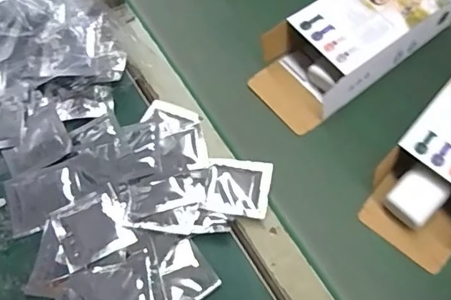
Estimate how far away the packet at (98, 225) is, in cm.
45.2
